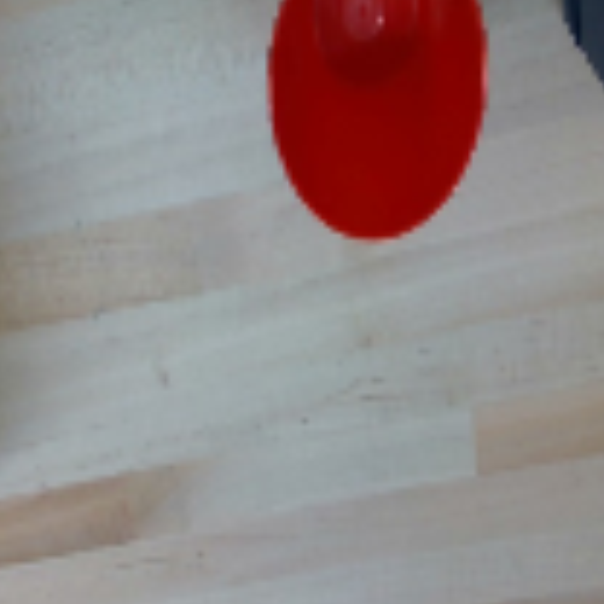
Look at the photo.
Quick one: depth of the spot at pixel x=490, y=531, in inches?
Maybe 16.3in.
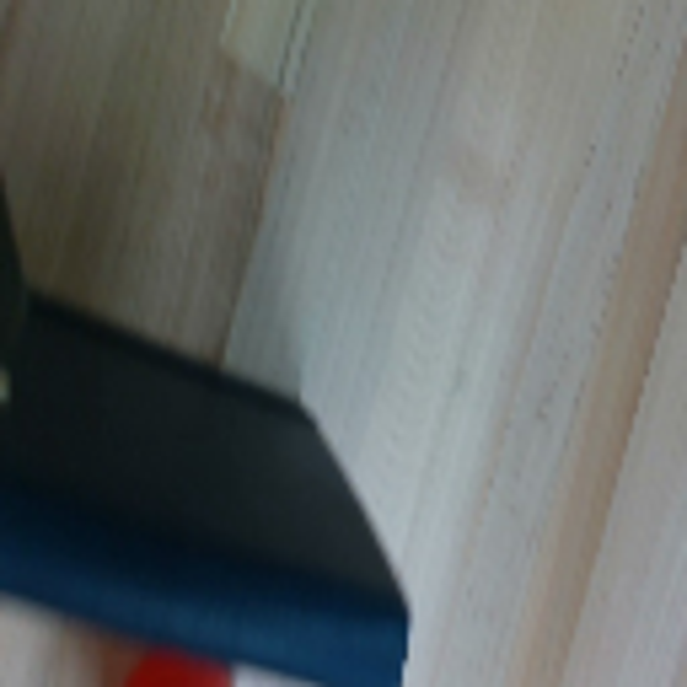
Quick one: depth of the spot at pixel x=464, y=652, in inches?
Maybe 13.1in.
